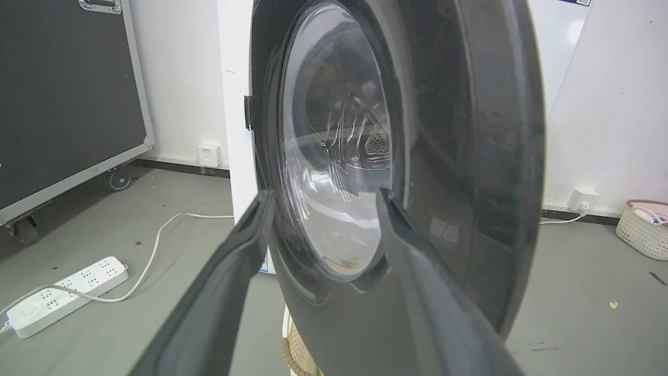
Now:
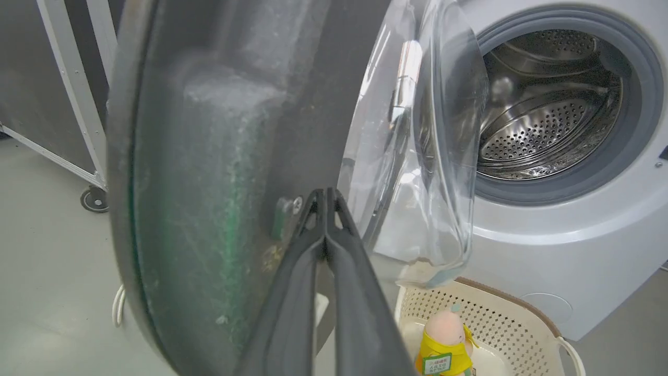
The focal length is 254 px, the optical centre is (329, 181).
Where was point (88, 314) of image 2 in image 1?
out of view
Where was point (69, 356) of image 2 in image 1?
out of view
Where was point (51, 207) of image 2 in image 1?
out of view
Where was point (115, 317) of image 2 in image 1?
out of view
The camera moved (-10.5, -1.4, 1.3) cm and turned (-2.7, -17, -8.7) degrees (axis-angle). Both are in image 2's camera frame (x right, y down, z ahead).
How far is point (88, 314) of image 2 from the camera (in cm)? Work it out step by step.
In image 1: out of view, so can't triangulate
Depth ≈ 56.7 cm
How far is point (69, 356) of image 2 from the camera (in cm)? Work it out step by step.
In image 1: out of view, so can't triangulate
Depth ≈ 48.8 cm
